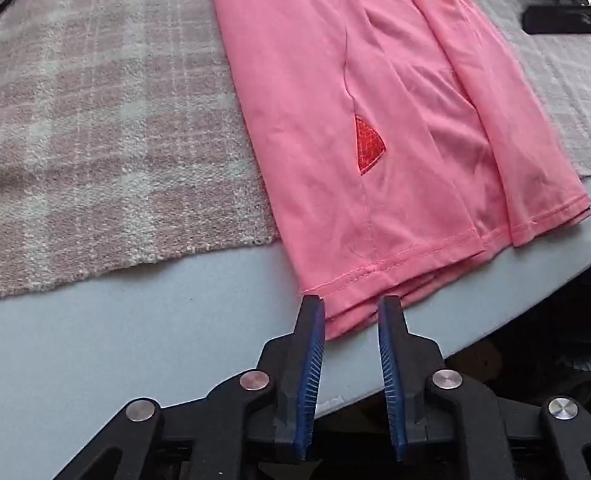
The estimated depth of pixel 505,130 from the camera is 0.203 metres.
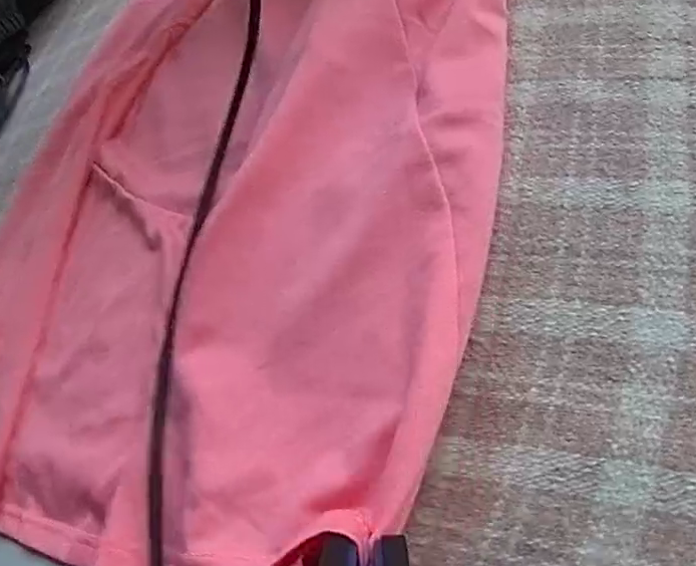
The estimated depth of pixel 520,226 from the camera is 0.160 metres.
